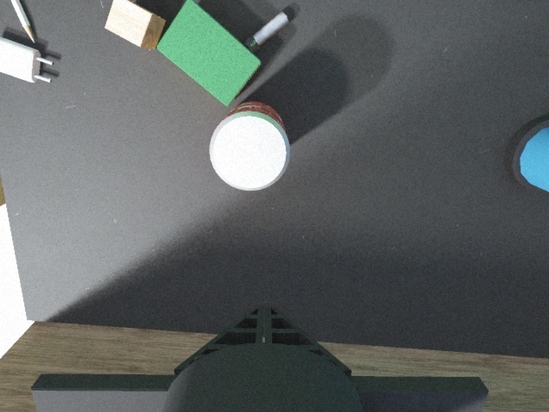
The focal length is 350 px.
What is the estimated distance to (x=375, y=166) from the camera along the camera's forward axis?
1.433ft

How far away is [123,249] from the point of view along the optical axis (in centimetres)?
47.1

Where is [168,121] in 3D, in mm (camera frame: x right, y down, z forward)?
(-125, -100, 411)

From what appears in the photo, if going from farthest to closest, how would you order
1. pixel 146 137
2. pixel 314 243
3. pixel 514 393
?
pixel 514 393, pixel 314 243, pixel 146 137

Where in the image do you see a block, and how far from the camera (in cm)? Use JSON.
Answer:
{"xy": [135, 23], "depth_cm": 32.9}

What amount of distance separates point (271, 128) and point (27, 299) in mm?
448

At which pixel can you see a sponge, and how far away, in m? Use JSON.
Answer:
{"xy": [208, 52], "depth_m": 0.348}

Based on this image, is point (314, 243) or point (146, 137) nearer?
point (146, 137)

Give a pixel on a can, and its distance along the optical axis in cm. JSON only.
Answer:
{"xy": [250, 147], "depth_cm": 31.4}

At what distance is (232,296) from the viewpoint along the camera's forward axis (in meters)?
0.503

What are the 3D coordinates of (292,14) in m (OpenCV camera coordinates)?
(0.020, -0.206, 0.373)

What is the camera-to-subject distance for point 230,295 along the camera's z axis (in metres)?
0.502

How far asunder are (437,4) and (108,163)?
0.417m

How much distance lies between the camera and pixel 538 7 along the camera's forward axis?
37.6 centimetres

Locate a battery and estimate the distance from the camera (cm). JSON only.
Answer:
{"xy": [267, 32], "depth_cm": 36.6}

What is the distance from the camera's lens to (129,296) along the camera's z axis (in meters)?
0.499

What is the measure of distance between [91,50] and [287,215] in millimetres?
296

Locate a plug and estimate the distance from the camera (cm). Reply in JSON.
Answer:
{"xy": [16, 59], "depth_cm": 36.9}

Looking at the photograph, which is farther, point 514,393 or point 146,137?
point 514,393

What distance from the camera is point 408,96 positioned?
0.407m

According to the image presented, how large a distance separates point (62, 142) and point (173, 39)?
19.5cm

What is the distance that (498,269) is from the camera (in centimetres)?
49.5
